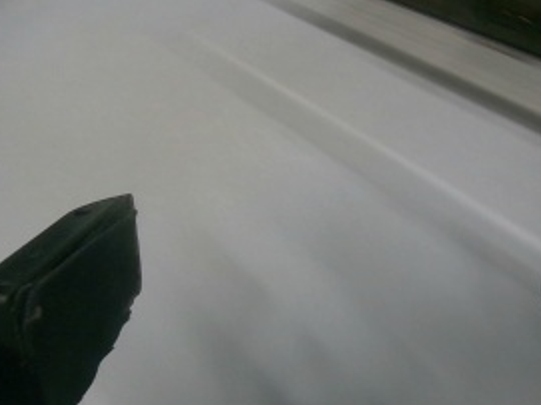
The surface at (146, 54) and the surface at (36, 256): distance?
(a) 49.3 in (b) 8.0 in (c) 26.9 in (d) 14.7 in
b
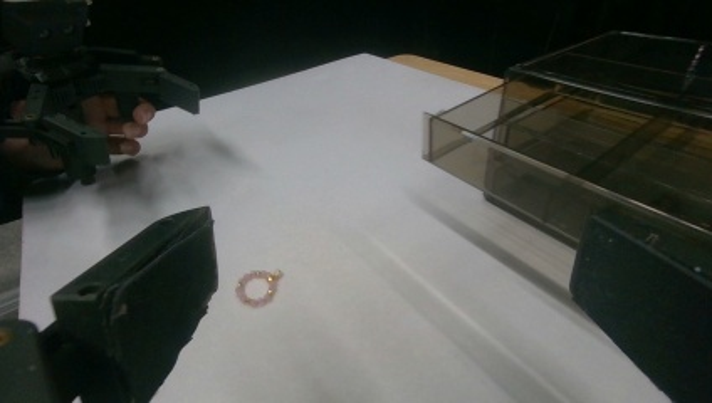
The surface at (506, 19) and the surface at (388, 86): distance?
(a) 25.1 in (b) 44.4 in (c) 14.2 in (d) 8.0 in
b
